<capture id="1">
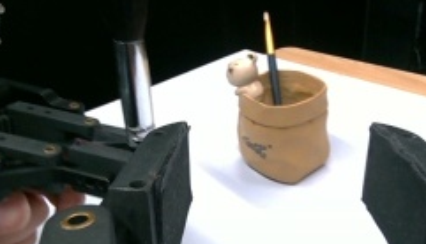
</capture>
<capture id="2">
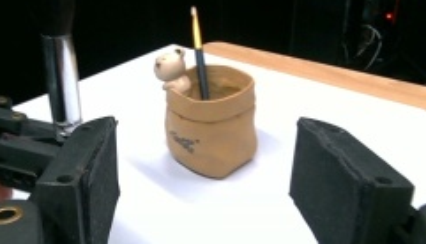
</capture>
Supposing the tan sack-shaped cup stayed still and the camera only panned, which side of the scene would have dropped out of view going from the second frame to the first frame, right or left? right
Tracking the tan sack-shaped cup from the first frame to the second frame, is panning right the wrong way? yes
